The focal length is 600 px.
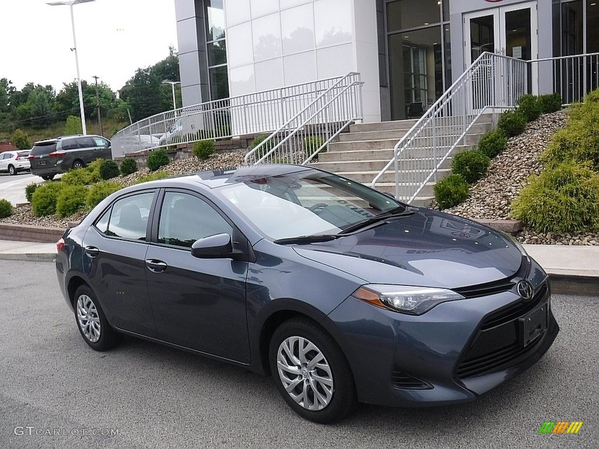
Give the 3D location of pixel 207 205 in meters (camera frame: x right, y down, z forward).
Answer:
(-0.70, -0.14, 4.50)

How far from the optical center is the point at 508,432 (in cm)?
344

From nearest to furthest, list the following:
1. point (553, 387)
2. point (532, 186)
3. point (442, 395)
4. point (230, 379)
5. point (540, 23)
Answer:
point (442, 395) → point (553, 387) → point (230, 379) → point (532, 186) → point (540, 23)

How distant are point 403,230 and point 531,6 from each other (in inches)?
500

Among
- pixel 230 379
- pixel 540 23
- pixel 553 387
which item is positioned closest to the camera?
pixel 553 387

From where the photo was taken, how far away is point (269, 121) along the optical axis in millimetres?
17531

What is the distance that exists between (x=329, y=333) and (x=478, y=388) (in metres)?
0.90

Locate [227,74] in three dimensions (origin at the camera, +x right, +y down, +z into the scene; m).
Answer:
(-2.96, -6.14, 24.38)

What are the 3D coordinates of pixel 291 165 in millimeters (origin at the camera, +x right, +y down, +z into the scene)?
(-71, -534, 5359)

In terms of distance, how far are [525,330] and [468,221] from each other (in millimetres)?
1311

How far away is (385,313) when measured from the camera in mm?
3352

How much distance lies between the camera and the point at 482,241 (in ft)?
13.4

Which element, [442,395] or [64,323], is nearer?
[442,395]

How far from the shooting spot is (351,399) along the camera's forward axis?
3582 mm

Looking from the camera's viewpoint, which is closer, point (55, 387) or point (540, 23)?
point (55, 387)

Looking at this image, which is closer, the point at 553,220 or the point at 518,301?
the point at 518,301

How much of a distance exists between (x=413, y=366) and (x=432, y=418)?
577 mm

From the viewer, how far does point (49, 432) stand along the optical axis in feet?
13.5

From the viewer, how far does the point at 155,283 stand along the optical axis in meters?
4.63

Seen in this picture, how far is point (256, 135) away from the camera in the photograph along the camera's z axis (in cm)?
1647

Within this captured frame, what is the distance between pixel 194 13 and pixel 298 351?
2352 centimetres

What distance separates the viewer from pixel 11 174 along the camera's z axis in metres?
39.5

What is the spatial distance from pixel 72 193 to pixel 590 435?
47.6ft
